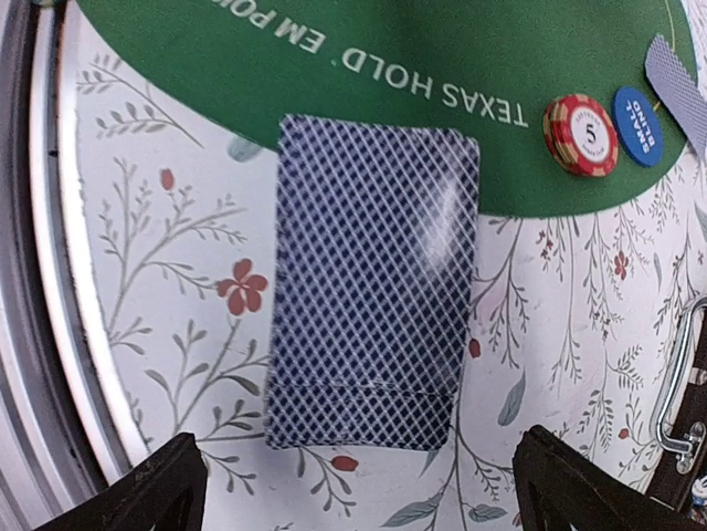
Prompt: Someone wants to drag the blue button to the blue-patterned playing card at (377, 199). Do they drag it right or left in the picture?
Response: left

Prompt: Quick question: up or down in the image to get the gripper closer to the blue-patterned playing card?
Response: up

